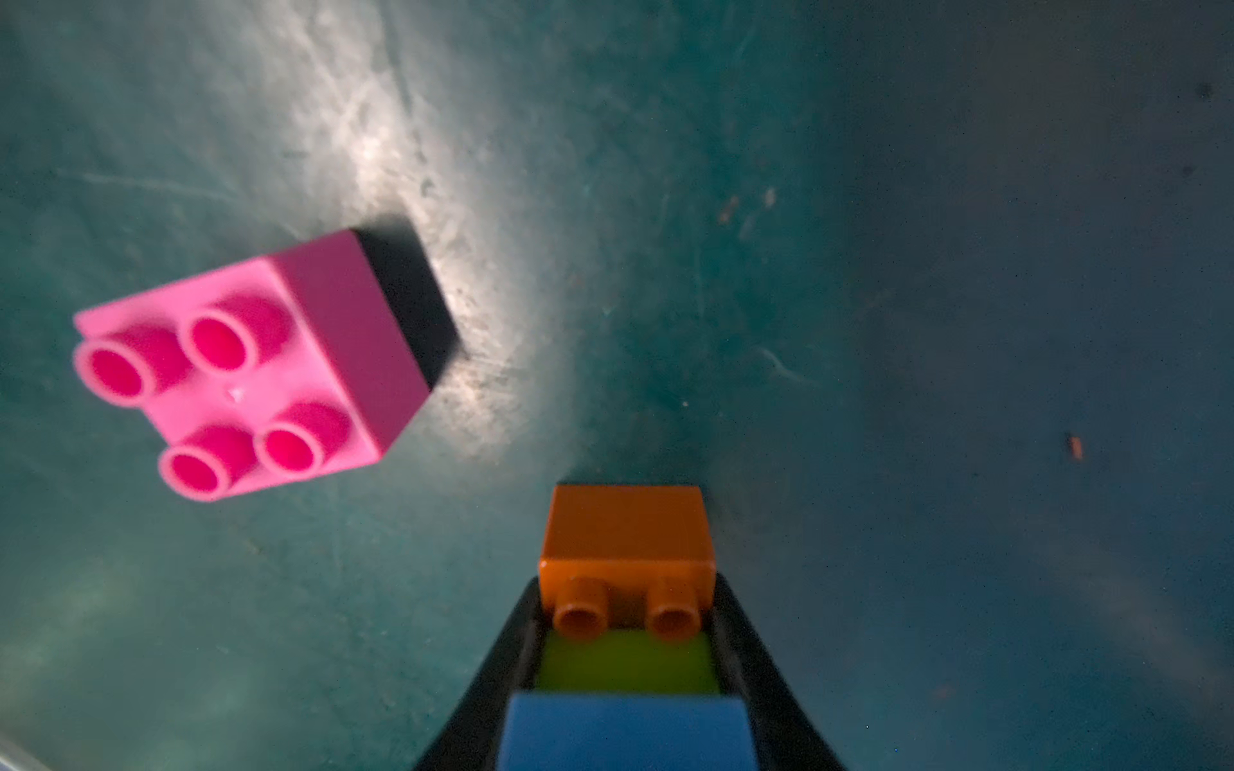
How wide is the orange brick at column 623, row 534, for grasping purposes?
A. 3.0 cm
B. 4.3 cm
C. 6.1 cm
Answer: A
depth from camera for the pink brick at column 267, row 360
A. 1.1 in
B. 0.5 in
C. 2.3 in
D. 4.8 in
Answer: C
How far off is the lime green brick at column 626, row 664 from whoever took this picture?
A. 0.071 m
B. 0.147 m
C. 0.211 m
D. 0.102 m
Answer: A
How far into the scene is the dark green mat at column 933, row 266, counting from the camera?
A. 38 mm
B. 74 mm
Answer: B
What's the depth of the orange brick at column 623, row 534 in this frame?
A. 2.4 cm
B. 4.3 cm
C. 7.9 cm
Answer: C
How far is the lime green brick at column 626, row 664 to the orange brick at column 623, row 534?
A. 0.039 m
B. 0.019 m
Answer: B
